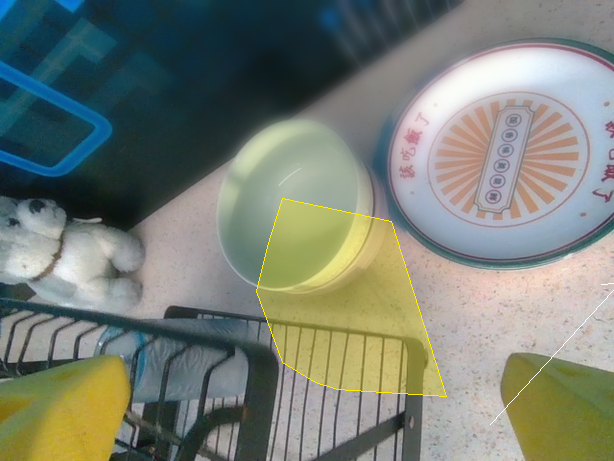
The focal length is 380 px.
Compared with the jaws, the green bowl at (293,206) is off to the left.
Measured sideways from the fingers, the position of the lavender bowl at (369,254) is 51 mm right.
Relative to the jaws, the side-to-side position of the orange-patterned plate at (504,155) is 166 mm right.
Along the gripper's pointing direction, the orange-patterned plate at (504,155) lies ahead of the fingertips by 252 mm.
